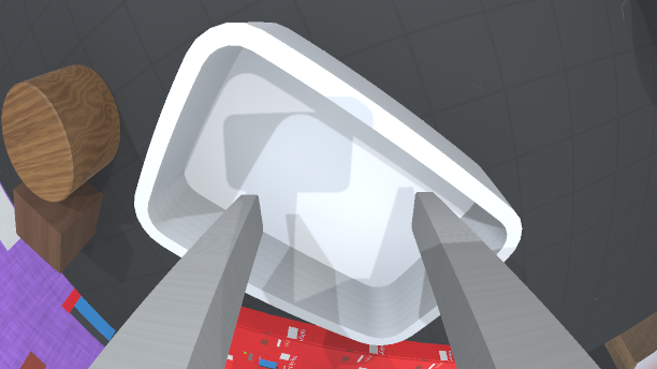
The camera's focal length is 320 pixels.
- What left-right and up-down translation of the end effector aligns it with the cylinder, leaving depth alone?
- Left 104mm / up 38mm
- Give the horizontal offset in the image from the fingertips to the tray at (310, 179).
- Left 11mm
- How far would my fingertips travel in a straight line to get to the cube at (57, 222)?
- Around 135mm
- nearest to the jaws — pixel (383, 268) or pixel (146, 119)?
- Pixel (383, 268)
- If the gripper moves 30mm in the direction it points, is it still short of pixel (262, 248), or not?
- No
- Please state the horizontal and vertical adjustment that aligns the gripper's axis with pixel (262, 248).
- Left 33mm / down 27mm
